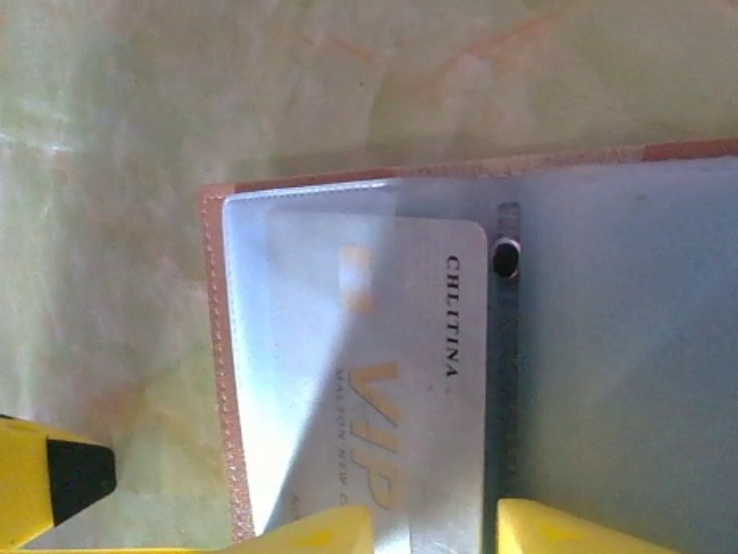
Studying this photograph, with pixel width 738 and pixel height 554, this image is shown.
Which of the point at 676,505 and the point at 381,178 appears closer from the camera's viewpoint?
the point at 676,505

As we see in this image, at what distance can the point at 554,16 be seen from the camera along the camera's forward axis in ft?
0.30

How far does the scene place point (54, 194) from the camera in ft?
0.76

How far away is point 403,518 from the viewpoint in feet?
0.34

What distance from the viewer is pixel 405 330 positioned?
0.327 ft

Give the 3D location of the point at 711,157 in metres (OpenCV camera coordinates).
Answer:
(0.044, -0.015, 0.076)

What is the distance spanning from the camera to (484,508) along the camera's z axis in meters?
0.09

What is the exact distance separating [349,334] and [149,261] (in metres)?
0.10

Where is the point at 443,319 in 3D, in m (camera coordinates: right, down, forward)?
(0.012, 0.007, 0.094)

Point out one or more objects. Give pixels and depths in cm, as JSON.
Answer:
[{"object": "credit card", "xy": [388, 369], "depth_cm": 10.3}]

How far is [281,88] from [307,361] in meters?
0.06

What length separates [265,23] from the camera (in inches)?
5.52

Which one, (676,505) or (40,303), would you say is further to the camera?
(40,303)

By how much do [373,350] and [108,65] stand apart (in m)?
0.14

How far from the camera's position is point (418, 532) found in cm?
10.2

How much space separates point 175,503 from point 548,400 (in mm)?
134

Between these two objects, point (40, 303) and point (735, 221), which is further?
point (40, 303)

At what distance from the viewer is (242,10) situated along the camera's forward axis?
14.6cm
